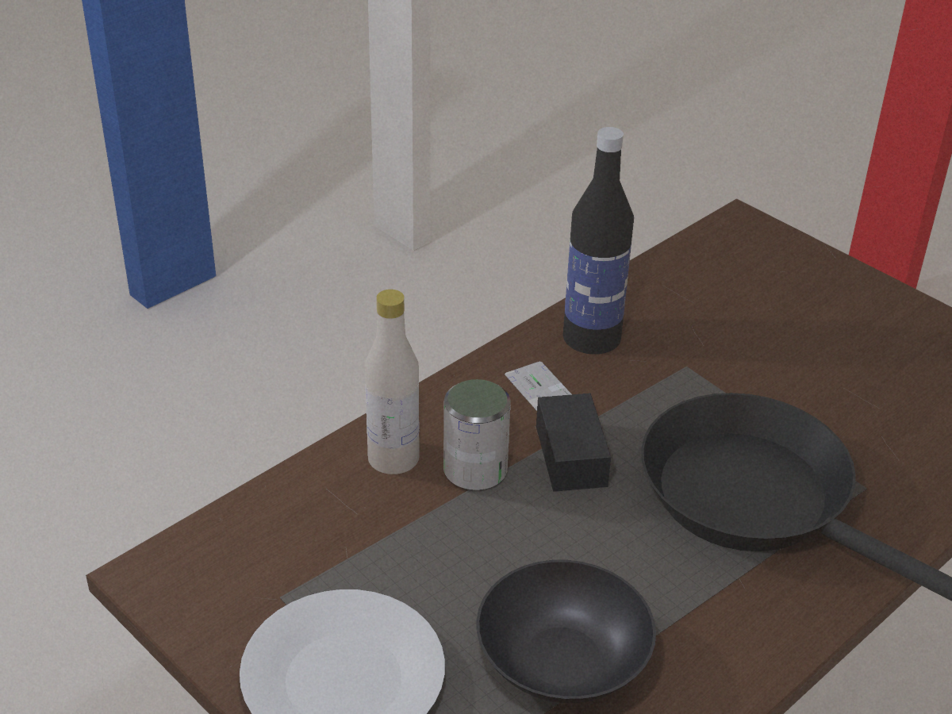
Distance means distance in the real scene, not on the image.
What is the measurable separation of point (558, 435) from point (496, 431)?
0.09 m

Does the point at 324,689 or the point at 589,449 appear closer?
the point at 324,689

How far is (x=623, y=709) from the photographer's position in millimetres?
1384

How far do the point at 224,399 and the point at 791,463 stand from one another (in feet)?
4.45

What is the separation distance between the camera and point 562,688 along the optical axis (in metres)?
1.40

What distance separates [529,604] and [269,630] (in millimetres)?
266

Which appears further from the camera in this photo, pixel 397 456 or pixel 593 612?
pixel 397 456

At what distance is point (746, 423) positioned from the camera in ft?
5.55

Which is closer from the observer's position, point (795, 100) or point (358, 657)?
point (358, 657)

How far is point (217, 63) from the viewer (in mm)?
3787

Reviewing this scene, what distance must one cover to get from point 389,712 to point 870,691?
1102 mm

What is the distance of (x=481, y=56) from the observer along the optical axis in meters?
3.85

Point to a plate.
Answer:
(343, 658)

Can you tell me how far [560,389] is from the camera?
1760 millimetres

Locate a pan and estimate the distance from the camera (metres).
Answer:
[761,479], 1.635 metres

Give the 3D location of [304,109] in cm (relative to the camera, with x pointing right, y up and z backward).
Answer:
(-43.7, 63.0, -360.2)

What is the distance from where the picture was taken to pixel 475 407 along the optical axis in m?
1.56

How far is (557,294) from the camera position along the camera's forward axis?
300.0 cm

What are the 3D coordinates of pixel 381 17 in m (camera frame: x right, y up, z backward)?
(-0.190, 0.679, -2.838)
